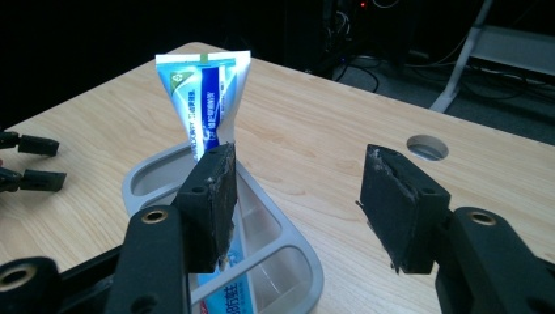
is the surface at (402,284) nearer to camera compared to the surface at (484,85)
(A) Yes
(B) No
(A)
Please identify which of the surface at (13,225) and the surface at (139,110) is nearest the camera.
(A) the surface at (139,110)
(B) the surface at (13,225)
(B)
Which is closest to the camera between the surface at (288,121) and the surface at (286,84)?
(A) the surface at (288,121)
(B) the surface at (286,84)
(A)
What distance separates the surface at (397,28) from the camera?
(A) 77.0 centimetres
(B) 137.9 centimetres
(B)
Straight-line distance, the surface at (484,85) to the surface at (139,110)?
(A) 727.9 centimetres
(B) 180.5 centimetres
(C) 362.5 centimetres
(B)
